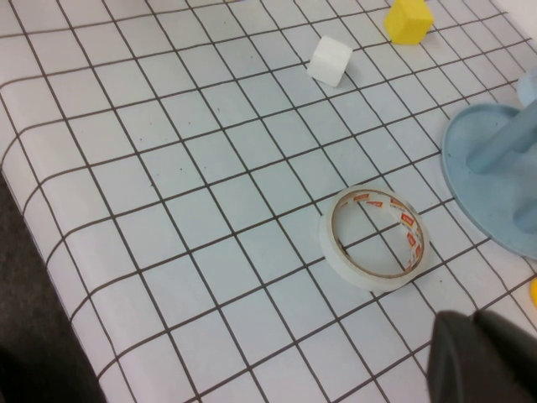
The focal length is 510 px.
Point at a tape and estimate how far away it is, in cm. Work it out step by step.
Pixel: (375, 238)
Endpoints: (337, 194), (408, 282)
Apparent size = √((408 − 337)² + (282 − 194)²) = 113 px
Physical size ≈ 9.4 cm
Depth = focal length × physical size ÷ apparent size = 510 × 9.4 ÷ 113 = 42.4 cm
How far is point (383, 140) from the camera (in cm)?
50.4
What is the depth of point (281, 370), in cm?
36.7
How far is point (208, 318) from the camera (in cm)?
37.2
